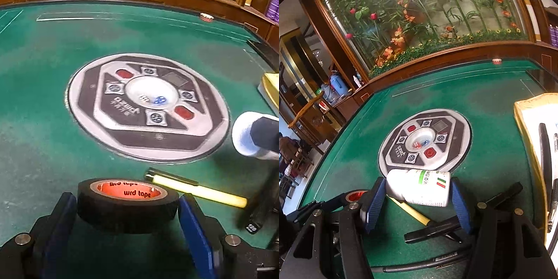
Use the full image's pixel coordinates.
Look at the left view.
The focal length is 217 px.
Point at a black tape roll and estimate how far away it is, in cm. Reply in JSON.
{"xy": [127, 203], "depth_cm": 10.3}
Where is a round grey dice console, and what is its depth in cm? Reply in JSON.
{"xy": [148, 107], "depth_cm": 23.1}
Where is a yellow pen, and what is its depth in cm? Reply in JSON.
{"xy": [201, 190], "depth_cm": 16.4}
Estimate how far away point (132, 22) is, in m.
0.41
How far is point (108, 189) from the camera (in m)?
0.12
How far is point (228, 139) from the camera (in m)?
0.22
